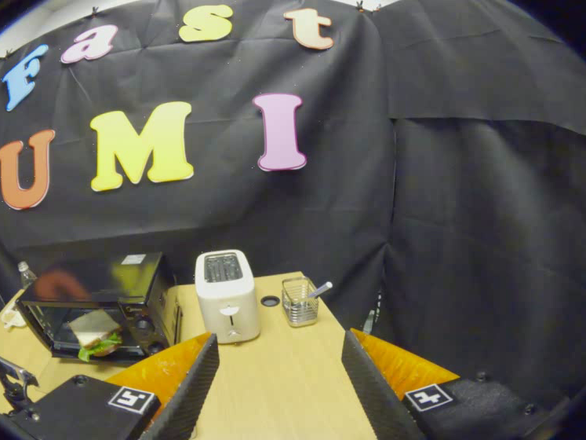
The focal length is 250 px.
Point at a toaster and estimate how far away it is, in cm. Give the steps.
Position in the image: (227, 296)
Opposite edges: (198, 301), (256, 292)
Size in the image = sqrt((256 - 198)**2 + (301 - 292)**2) = 59 px
Real size ~ 11.7 cm
Distance = focal length * real size / size in the image = 250 * 11.7 / 59 = 49.6 cm
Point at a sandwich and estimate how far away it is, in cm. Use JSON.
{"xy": [96, 334], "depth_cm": 37.6}
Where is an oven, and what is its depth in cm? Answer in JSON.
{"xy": [99, 303], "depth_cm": 36.7}
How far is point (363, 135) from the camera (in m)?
0.85
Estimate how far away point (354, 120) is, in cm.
82.1
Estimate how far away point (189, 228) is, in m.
0.80
